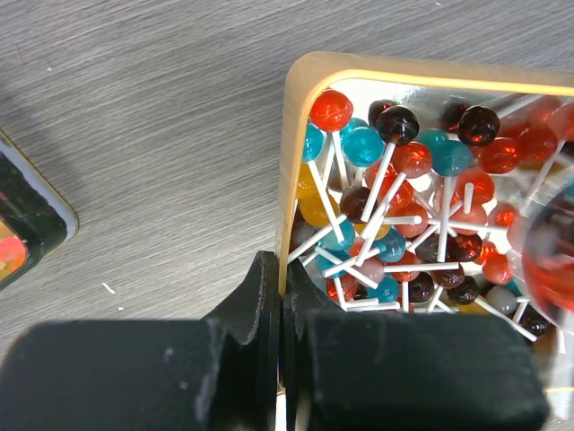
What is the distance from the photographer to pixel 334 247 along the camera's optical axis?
5.70 inches

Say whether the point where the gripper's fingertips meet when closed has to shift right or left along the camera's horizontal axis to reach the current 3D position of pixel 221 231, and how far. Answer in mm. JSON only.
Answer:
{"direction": "left", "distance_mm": 44}

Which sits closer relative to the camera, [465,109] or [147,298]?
[465,109]

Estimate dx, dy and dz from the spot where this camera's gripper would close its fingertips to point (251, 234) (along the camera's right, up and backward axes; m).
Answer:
(-0.022, 0.006, -0.102)

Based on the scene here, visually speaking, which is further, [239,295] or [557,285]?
[557,285]

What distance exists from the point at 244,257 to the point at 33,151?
15.2cm

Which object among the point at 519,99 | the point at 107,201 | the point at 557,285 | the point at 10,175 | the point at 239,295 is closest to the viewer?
the point at 239,295

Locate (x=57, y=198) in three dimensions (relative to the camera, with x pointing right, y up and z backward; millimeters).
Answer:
(-149, 12, -226)

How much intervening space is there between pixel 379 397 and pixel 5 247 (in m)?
0.217

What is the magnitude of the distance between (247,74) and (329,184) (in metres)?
0.121

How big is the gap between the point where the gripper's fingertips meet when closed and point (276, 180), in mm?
103

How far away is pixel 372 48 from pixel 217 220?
0.155m

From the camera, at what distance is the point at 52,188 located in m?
0.228

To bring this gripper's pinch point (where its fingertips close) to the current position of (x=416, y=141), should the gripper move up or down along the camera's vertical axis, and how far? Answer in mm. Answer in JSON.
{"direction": "up", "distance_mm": 49}

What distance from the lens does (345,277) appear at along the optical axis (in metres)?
0.155

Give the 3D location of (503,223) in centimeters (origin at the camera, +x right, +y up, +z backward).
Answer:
(9.0, -0.2, -14.5)

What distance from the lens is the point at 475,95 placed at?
13.9cm

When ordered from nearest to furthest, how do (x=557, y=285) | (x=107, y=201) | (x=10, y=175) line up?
1. (x=557, y=285)
2. (x=10, y=175)
3. (x=107, y=201)

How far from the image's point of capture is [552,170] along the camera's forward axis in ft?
0.461

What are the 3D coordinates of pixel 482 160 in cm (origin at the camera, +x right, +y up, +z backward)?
(8.0, 2.3, -14.3)

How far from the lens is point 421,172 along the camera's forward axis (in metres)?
0.133

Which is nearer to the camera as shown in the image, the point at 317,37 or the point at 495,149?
the point at 495,149

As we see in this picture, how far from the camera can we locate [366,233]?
139 mm

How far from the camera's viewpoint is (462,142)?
0.135m

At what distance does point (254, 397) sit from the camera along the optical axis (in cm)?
6.3

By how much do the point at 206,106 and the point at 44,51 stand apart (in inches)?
3.93

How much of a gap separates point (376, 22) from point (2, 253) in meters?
0.256
